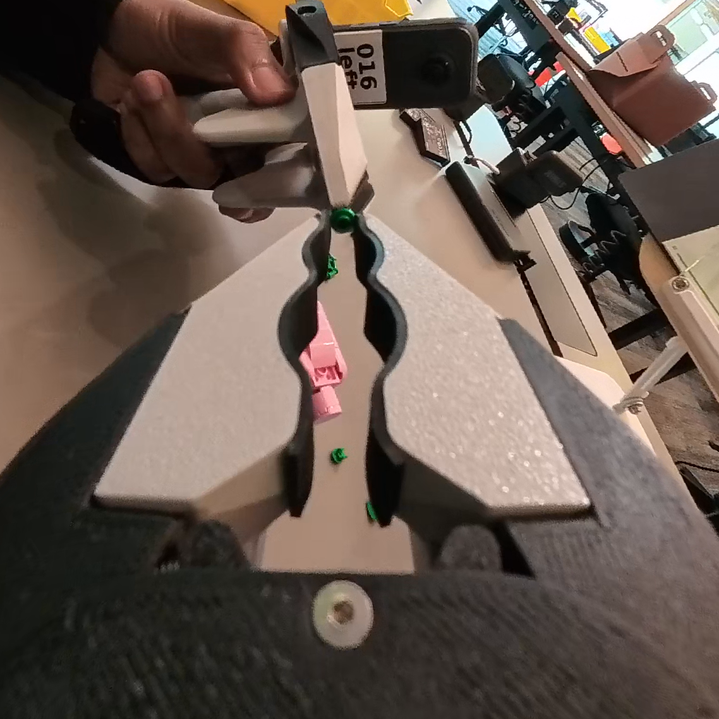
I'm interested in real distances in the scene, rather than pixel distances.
distance from the spot at pixel <563, 389> to the spot at pixel <469, 27>?
Answer:
That's roughly 0.232 meters.
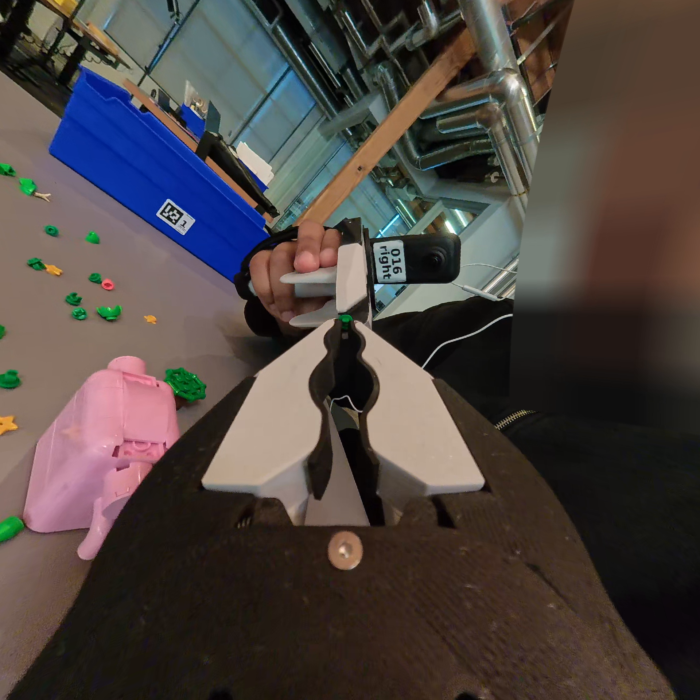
distance from the spot at pixel <152, 541> to the spot at pixel <164, 194>?
Answer:
That's roughly 0.474 meters.
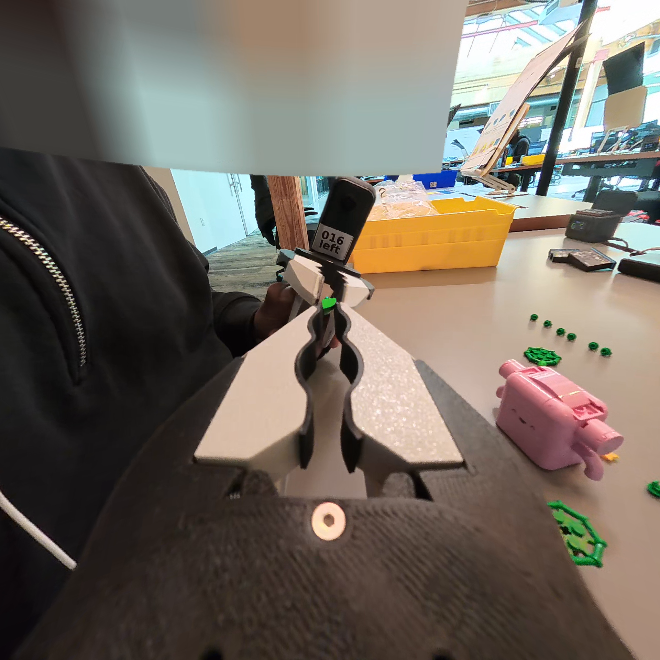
distance from the spot at pixel <372, 434> to the spot at pixel <637, 623>?
Answer:
That's roughly 0.167 meters.
